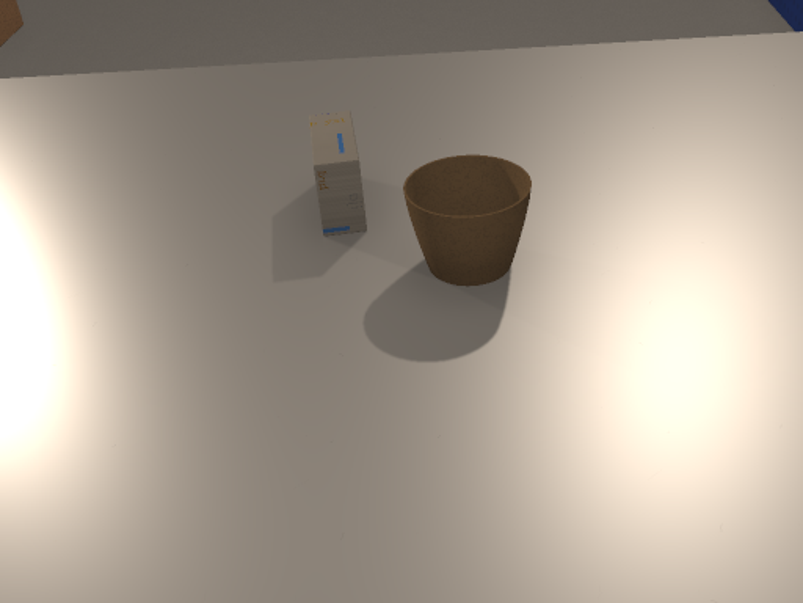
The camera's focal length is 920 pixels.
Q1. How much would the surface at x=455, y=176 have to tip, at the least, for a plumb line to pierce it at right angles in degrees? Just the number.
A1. 80

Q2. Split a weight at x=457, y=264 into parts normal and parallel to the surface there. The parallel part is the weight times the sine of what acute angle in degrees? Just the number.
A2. 76

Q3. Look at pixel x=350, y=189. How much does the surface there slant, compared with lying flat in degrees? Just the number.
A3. 90

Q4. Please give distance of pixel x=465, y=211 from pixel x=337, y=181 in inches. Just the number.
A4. 4

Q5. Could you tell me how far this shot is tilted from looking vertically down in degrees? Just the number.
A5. 54

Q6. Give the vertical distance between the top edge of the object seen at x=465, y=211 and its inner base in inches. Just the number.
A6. 2

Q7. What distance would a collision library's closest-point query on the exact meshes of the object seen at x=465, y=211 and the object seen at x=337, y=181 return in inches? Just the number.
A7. 2

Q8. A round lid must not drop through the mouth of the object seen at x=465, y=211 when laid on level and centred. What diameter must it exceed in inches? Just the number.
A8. 3

